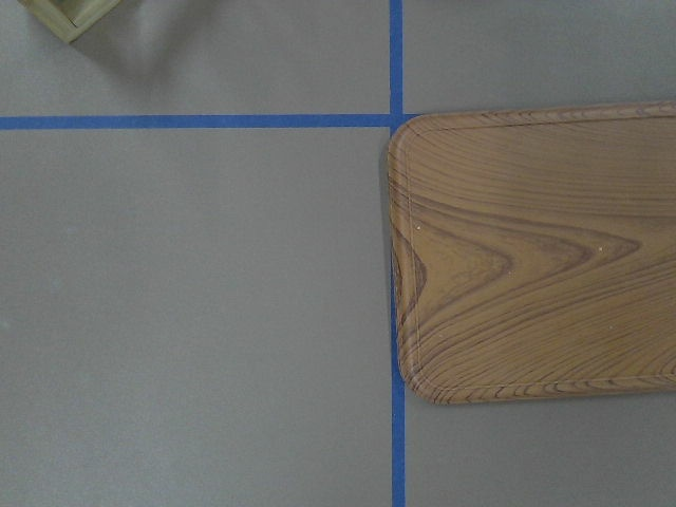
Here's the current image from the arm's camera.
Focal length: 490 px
camera to the spot at <37, 123> distance pls
A. 0.367 m
B. 0.197 m
A.
What is the distance between the spot at <412, 20> and the spot at <496, 172>, measured point to point?
A. 0.066 m
B. 0.133 m
C. 0.033 m
D. 0.267 m
B.
Looking at this photo, what's the depth of the spot at <496, 172>?
A. 0.351 m
B. 0.162 m
C. 0.075 m
D. 0.760 m
A.
The spot at <412, 20> is how far from the camera?
A. 0.370 m
B. 0.539 m
A.
distance camera the spot at <87, 150>
A. 0.367 m
B. 0.218 m
A.
how far the spot at <367, 238> from the spot at <87, 150>
A. 0.219 m
B. 0.103 m
A.
What's the length of the vector from the spot at <43, 266> to the spot at <37, 123>?
A. 0.108 m
B. 0.177 m
A.
Is the spot at <342, 235> less than 0.15 m away from where the picture was taken?
A. Yes
B. No
B.
